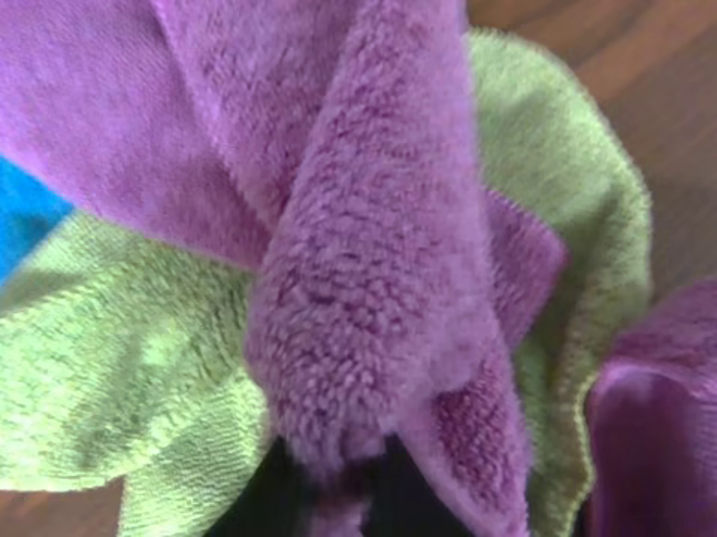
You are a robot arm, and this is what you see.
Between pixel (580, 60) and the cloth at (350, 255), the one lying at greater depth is pixel (580, 60).
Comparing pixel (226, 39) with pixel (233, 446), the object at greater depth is pixel (233, 446).
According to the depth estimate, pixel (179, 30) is 0.101 m from the camera.
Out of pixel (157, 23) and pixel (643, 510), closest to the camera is pixel (157, 23).
